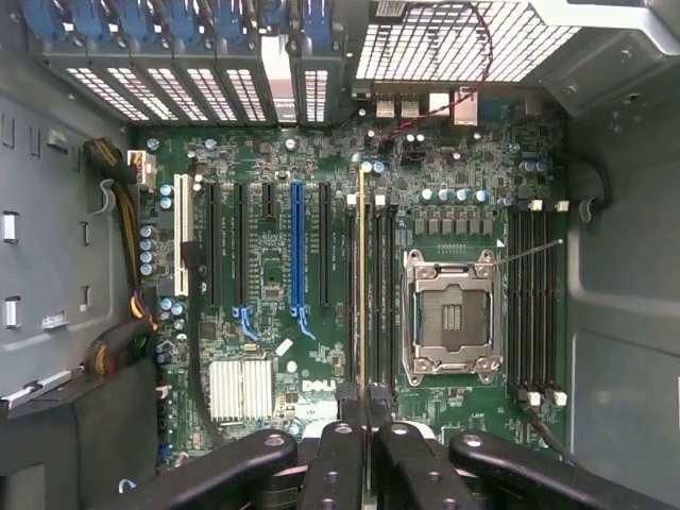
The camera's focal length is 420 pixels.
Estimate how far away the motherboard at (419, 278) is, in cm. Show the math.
Actual size: about 30.9 cm
Endpoints: (157, 288), (565, 273)
Size in pixels = sqrt((565 - 157)^2 + (288 - 273)^2) = 408 px
Distance = focal length * actual size / size in pixels = 420 * 30.9 / 408 = 31.8 cm
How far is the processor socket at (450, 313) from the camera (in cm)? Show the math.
Actual size: about 8.3 cm
Endpoints: (450, 263), (452, 373)
Size in pixels = sqrt((452 - 450)^2 + (373 - 263)^2) = 110 px
Distance = focal length * actual size / size in pixels = 420 * 8.3 / 110 = 31.7 cm
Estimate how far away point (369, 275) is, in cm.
31.4
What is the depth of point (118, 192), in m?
0.277
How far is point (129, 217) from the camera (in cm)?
28.9
